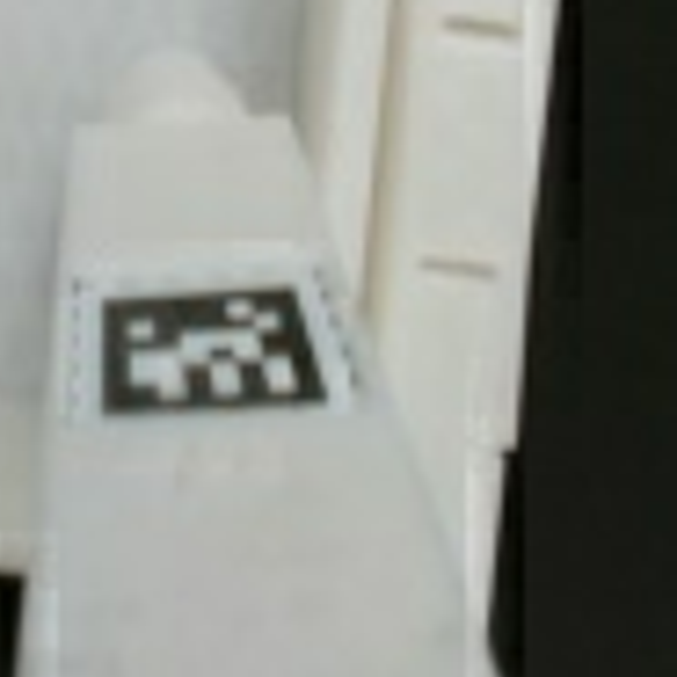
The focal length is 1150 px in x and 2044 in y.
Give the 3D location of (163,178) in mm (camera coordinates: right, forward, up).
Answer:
(-20, 131, 10)

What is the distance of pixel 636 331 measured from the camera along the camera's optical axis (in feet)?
0.701

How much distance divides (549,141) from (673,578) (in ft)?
0.180

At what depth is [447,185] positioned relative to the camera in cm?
17.0

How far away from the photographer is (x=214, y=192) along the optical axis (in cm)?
12.9

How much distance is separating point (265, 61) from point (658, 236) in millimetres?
74

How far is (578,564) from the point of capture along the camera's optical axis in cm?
21.9

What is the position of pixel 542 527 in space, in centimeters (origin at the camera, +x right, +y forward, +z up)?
(3.7, 21.6, -1.9)

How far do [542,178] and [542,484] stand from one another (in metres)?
0.032

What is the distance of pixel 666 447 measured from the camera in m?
0.219

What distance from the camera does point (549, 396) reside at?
21.2 cm

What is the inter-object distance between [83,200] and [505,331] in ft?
0.239

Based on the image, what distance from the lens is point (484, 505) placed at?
0.180m

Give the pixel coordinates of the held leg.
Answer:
(251, 505)

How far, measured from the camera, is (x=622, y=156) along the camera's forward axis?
0.207 metres
